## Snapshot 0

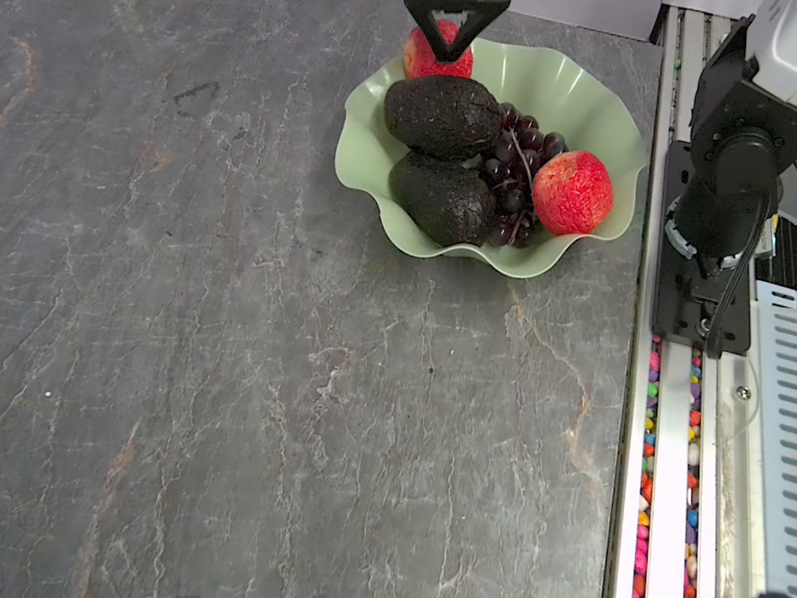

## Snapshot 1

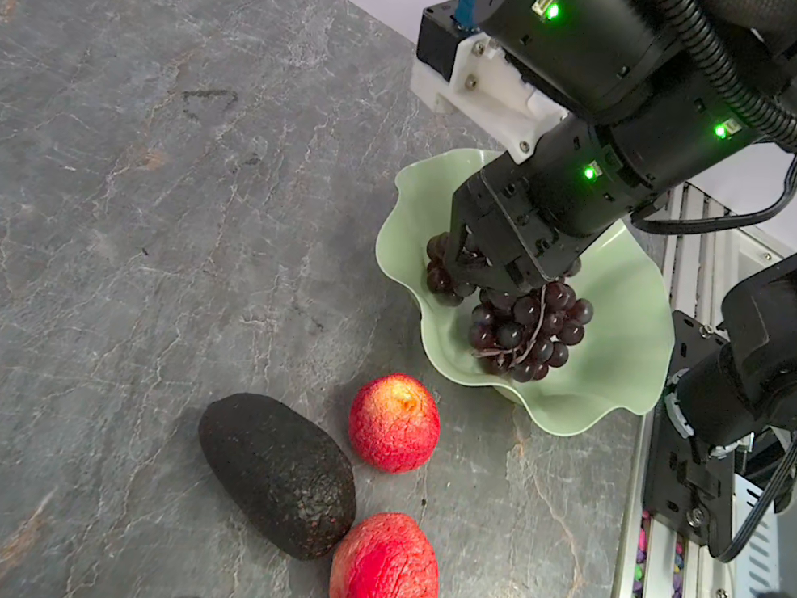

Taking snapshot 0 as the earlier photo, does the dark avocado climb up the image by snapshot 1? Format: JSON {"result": "no"}
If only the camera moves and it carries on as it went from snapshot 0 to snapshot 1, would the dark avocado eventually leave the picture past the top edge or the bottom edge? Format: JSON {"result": "the bottom edge"}
